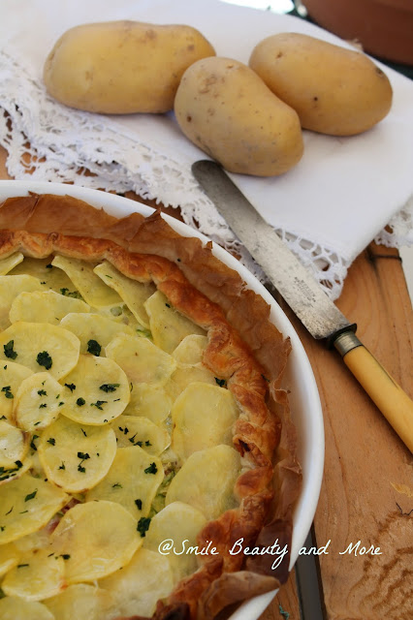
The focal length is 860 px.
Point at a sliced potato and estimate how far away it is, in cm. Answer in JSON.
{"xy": [96, 540], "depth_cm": 39.8}
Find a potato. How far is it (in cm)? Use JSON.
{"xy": [121, 66], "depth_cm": 60.1}
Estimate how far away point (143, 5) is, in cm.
70.2
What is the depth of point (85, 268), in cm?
48.1
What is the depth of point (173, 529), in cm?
40.9
